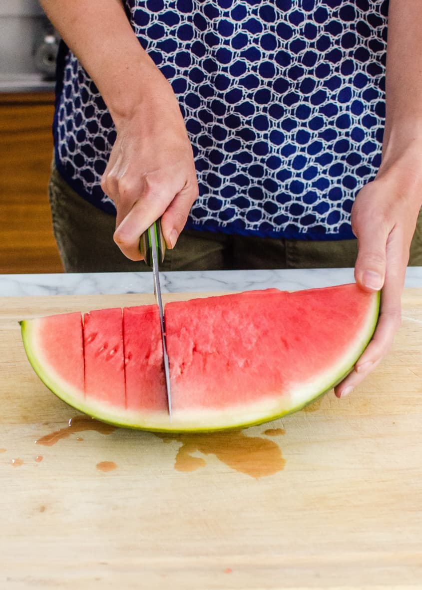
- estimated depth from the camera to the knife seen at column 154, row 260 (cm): 70
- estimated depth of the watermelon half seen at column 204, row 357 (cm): 70
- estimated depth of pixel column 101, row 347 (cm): 71
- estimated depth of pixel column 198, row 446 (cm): 68
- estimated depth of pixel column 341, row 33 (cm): 85
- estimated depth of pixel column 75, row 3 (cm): 80
